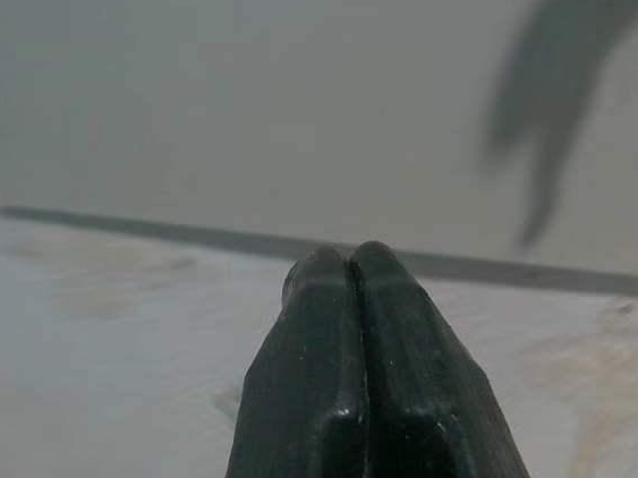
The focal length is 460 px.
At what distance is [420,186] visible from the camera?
16.5 centimetres

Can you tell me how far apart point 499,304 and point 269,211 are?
9.9cm

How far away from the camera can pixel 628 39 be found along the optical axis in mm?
136

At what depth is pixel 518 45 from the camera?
141mm

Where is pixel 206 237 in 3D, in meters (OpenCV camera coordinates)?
(-0.048, -0.001, 0.196)

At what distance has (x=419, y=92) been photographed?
0.498ft

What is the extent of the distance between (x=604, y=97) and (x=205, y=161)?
138 millimetres

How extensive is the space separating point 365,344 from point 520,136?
4.50 inches

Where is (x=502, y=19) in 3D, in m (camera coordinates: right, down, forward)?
(0.055, -0.066, 0.139)

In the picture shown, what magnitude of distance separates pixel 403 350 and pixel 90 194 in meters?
0.18

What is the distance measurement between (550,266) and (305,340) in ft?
0.46

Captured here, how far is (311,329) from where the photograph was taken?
0.216 ft

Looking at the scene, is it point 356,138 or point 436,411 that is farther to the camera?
point 356,138

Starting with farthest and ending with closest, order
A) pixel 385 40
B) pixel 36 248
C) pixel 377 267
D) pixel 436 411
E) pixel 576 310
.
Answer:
pixel 36 248
pixel 576 310
pixel 385 40
pixel 377 267
pixel 436 411

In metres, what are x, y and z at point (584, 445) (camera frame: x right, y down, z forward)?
(0.118, 0.092, 0.207)

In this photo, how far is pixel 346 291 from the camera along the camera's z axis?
0.242ft

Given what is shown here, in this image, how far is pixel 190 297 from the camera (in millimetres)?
211

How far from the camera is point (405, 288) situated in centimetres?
7.4

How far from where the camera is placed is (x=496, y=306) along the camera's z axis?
0.18 meters

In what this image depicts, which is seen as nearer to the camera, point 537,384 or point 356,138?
point 356,138

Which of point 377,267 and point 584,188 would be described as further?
point 584,188

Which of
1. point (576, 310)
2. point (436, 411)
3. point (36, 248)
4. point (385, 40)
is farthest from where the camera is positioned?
point (36, 248)

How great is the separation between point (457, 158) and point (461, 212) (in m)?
0.02
